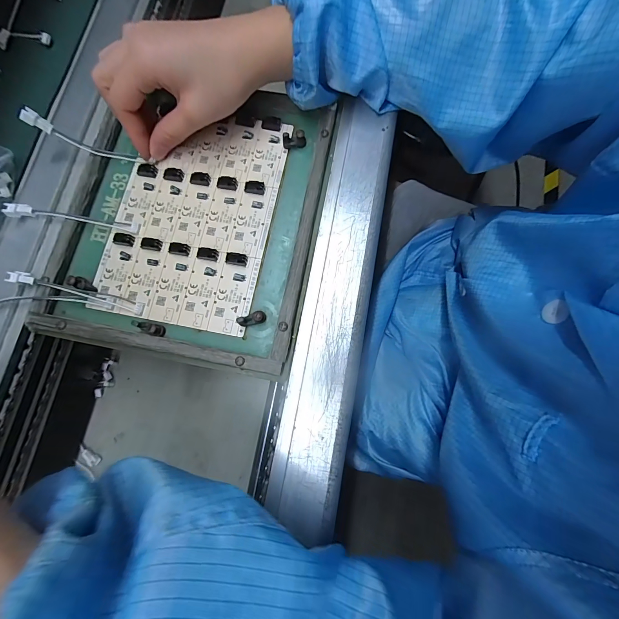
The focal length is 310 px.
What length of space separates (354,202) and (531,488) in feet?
0.782

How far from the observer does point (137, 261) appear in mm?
252

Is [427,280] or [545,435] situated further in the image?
[427,280]

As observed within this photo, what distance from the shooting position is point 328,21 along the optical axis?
20.7cm

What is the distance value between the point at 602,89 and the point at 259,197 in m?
0.259

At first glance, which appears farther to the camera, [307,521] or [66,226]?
[66,226]

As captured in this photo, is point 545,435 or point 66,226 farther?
point 66,226

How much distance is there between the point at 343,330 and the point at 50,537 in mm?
180

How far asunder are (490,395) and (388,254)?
1.097 ft

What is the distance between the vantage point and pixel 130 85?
0.214 m

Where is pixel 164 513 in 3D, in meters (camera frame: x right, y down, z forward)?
(-0.067, 0.094, 0.141)

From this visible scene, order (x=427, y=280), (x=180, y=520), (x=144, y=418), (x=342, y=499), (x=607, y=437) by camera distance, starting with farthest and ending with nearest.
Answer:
(x=342, y=499), (x=427, y=280), (x=144, y=418), (x=607, y=437), (x=180, y=520)

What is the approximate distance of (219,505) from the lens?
0.150 m

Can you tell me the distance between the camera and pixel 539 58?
222 mm

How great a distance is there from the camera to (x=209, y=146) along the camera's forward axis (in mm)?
274

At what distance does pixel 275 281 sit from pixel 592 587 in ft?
0.809

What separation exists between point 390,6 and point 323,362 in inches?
10.18

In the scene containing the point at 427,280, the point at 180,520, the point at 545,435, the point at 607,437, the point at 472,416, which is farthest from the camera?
the point at 427,280

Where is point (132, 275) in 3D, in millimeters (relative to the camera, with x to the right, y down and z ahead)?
(-144, -27, 250)

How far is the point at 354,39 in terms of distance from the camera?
22.1 centimetres

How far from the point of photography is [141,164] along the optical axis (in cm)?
26.8

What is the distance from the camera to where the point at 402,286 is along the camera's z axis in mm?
503

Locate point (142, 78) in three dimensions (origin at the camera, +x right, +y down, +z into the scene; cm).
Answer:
(-11.5, -16.0, 21.2)
